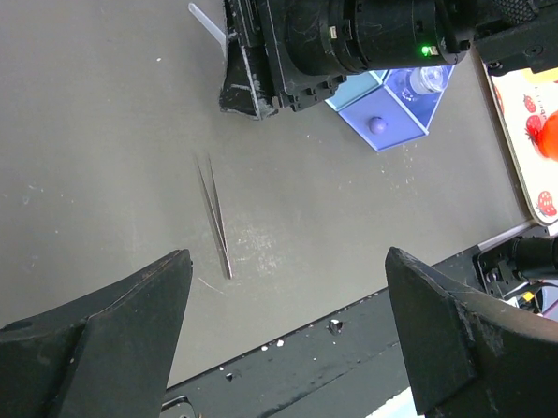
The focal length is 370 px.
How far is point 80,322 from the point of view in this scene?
0.076m

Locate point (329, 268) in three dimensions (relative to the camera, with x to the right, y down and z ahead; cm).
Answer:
(5.4, 6.5, 39.5)

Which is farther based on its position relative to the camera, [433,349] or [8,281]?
[8,281]

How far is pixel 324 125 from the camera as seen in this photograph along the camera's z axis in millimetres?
420

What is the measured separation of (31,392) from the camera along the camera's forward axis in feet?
0.200

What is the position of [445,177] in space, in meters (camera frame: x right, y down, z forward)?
(0.232, -0.045, 0.506)

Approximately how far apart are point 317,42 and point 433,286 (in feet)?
0.591

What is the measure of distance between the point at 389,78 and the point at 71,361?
41.1 centimetres

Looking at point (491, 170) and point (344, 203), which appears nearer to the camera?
point (344, 203)

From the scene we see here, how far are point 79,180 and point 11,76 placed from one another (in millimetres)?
93

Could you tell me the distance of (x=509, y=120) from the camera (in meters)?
0.598

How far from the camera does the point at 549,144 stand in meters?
0.608

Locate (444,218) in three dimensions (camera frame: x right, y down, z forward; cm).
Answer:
(22.5, 1.3, 49.3)

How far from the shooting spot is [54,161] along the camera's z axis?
289 millimetres

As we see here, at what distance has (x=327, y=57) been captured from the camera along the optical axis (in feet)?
0.757

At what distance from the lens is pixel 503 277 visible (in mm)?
512

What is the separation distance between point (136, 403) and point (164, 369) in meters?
0.021

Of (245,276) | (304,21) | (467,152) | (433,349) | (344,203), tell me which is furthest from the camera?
(467,152)

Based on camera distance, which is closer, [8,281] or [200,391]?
[8,281]

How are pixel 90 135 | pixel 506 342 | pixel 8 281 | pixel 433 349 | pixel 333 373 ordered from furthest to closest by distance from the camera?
pixel 333 373 → pixel 90 135 → pixel 8 281 → pixel 433 349 → pixel 506 342

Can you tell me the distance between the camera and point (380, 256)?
0.431m

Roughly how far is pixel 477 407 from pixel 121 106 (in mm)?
330

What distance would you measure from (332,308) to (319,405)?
0.315 feet
